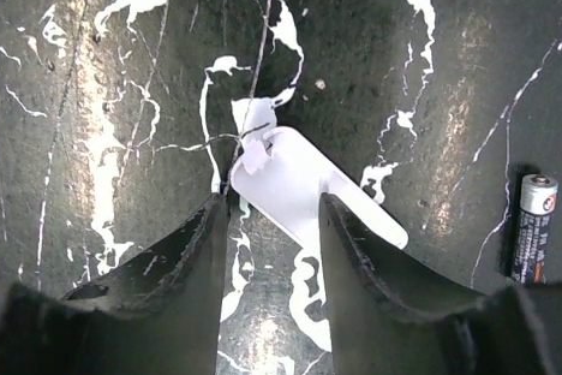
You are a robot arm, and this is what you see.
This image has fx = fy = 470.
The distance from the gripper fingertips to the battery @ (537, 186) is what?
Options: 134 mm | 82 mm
82 mm
